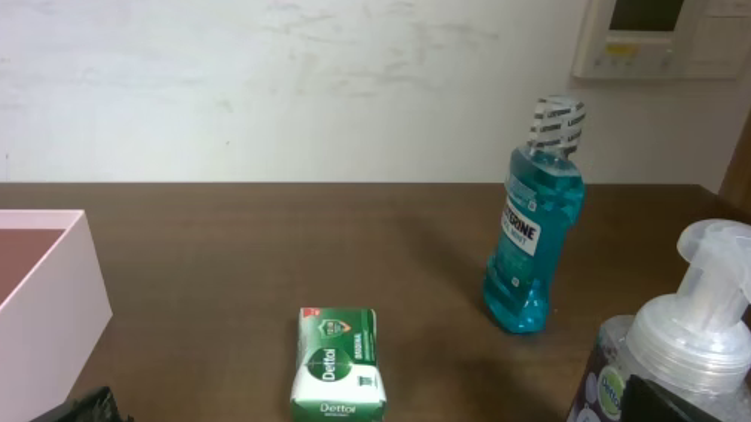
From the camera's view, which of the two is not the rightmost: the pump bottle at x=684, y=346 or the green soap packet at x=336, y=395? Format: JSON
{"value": "the green soap packet"}
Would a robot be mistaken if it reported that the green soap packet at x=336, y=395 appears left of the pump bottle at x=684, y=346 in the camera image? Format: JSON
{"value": "no"}
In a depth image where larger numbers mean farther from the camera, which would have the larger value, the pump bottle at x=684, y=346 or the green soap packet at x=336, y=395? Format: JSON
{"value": "the green soap packet"}
